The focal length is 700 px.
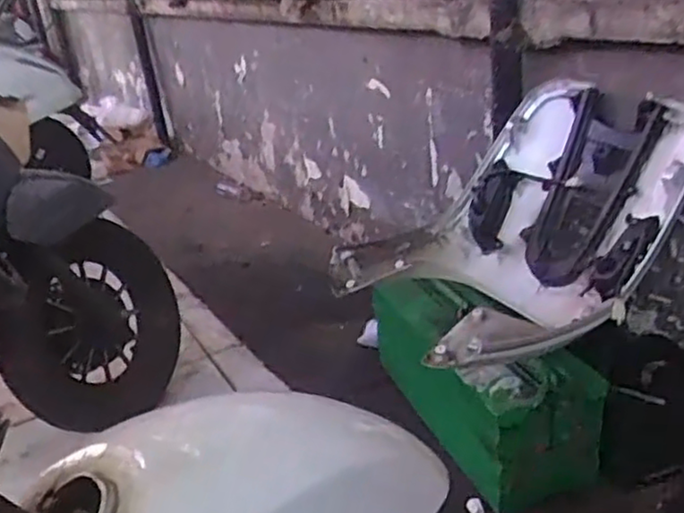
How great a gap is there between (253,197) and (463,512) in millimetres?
1974

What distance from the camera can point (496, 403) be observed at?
112.6 centimetres

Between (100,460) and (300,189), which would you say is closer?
(100,460)

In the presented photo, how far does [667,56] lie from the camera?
3.653ft

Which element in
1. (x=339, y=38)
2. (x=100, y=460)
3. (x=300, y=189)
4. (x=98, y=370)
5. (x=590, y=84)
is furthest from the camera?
(x=300, y=189)

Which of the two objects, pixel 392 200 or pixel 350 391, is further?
pixel 392 200

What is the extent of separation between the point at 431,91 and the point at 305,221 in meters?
0.915

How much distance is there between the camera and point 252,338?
1801 mm

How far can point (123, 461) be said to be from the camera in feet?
1.637

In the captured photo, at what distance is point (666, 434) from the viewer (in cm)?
120.3

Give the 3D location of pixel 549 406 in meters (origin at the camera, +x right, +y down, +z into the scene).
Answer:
(0.330, 0.239, 1.103)

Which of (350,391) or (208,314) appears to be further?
(208,314)

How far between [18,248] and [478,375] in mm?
866

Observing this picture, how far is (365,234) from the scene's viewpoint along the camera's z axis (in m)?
2.146

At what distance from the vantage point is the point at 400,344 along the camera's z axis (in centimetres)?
147.6

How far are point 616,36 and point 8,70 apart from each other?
6.729 ft

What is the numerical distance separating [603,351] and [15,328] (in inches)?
44.13

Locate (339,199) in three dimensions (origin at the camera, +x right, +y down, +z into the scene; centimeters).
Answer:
(-0.7, -18.3, 223.5)

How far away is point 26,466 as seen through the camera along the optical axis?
150.6cm

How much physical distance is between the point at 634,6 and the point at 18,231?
4.073ft

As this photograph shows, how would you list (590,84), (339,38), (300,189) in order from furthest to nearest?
(300,189) → (339,38) → (590,84)

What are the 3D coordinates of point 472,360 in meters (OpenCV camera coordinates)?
(0.184, 0.147, 0.982)

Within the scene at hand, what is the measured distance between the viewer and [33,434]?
1.512 meters
